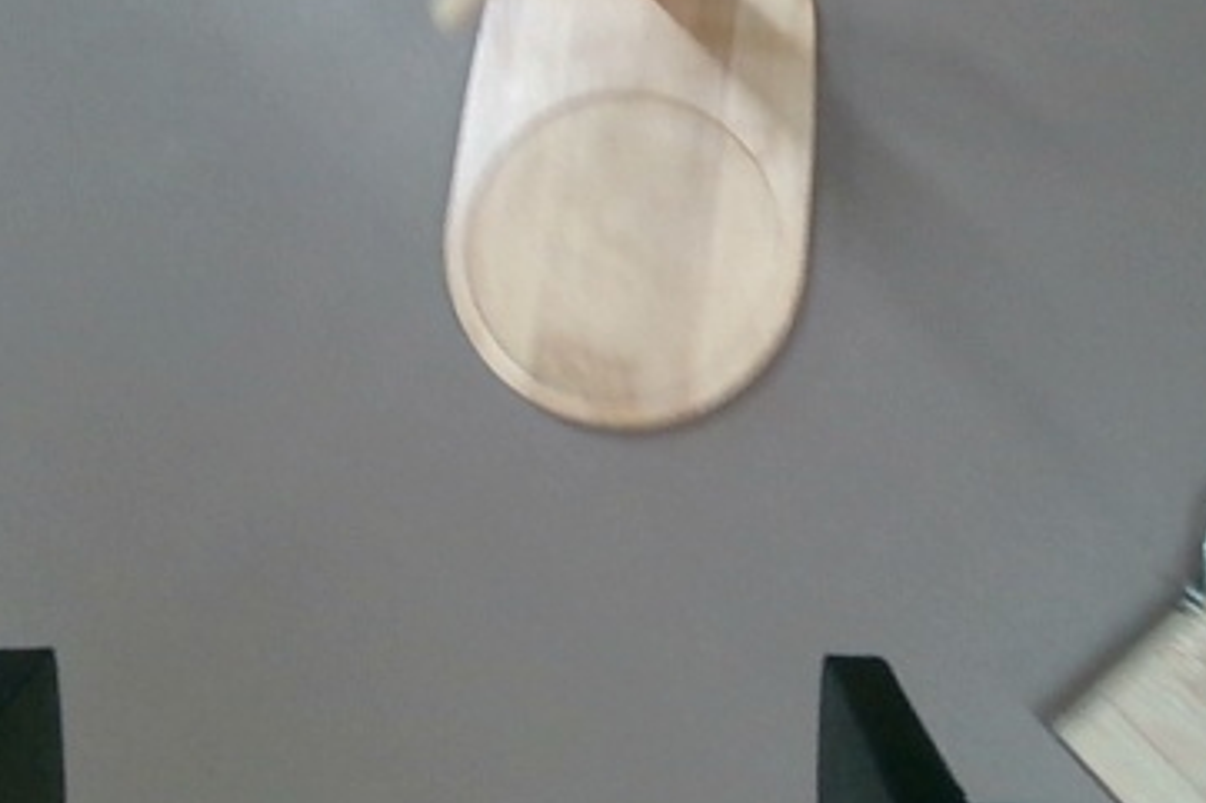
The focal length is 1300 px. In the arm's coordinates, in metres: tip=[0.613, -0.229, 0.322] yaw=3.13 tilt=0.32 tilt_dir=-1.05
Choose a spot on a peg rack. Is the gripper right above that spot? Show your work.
Peg rack: at (634, 194)
Going straight down, the gripper lands at: (645, 566)
Offset right in the picture ≈ 0.001 m
Offset up in the picture ≈ 0.140 m
Picture right, in the arm's axes = (cos(yaw), sin(yaw)) = (cos(3.13), sin(3.13)) = (-1.000, 0.012)
Picture up, in the arm's axes = (-sin(yaw), cos(yaw)) = (-0.012, -1.000)
Move = offset right × picture right + offset up × picture up = 0.001 × (-1.000, 0.012) + 0.140 × (-0.012, -1.000) = (-0.003, -0.140) m
New position = tip + move = (0.613, -0.229) + (-0.003, -0.140) = (0.610, -0.369) m
Distance to move = √((-0.003)² + (-0.140)²) = 0.140 m
Lined up (within 0.02 m)? 0.140 ≥ 0.02, so no
